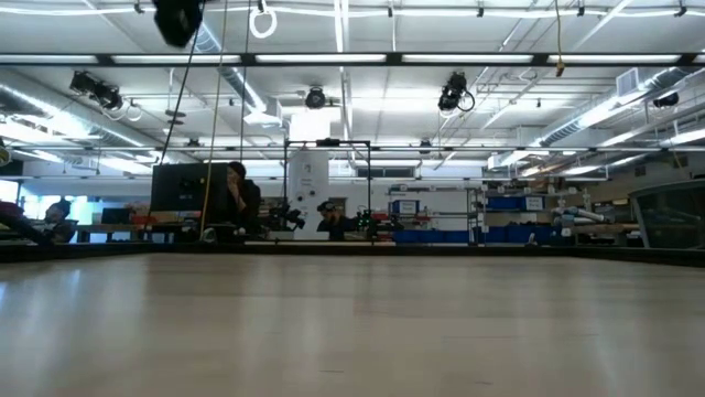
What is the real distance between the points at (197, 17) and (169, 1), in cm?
8.1
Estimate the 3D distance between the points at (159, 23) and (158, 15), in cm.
0.8
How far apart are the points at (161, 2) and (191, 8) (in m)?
0.06
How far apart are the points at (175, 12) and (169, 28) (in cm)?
2.5
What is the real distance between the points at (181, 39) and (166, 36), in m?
0.02
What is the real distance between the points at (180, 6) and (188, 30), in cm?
6.3
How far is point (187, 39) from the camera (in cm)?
44.7
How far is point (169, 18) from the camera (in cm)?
42.8
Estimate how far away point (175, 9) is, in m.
0.39
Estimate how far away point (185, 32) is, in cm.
44.6
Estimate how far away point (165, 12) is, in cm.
42.0
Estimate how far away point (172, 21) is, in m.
0.43
